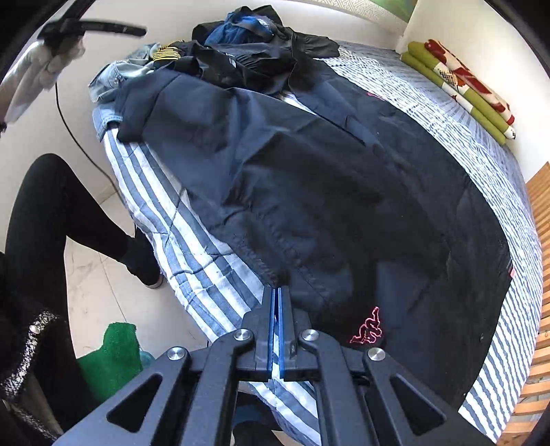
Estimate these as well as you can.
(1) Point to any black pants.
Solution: column 344, row 192
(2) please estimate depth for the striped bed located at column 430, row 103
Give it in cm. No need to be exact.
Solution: around 42 centimeters
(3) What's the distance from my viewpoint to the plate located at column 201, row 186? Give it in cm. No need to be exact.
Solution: The camera can't see the plate from here.
